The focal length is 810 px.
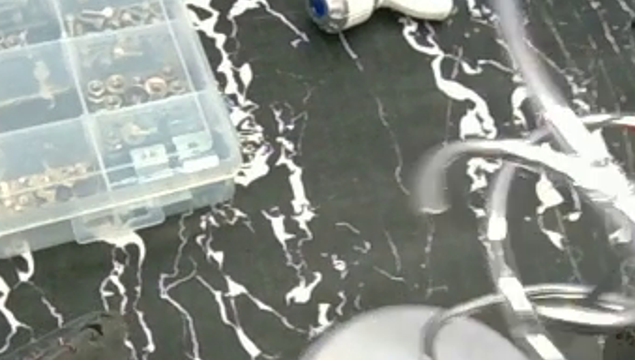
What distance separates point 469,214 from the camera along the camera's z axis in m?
0.454

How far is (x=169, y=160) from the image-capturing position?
41.7 centimetres

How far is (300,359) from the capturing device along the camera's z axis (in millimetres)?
384

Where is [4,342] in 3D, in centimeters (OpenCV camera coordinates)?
(-14.9, 7.8, 39.4)

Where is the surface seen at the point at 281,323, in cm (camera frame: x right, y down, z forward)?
(-1.7, 7.3, 41.0)

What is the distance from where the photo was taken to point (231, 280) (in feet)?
1.381

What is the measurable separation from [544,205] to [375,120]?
0.362ft

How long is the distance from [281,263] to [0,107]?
16.0 cm

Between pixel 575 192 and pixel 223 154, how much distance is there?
207 millimetres

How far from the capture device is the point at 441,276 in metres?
0.432

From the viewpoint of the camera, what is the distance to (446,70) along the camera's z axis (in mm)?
509

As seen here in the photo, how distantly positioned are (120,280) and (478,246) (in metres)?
0.192

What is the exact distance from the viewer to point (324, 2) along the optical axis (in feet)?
1.610

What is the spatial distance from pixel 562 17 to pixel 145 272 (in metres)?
0.323

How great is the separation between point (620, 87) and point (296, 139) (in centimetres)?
21.6

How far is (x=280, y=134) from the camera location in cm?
47.2

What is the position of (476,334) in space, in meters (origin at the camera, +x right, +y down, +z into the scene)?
(0.080, 0.077, 0.395)

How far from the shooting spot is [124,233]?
425 millimetres
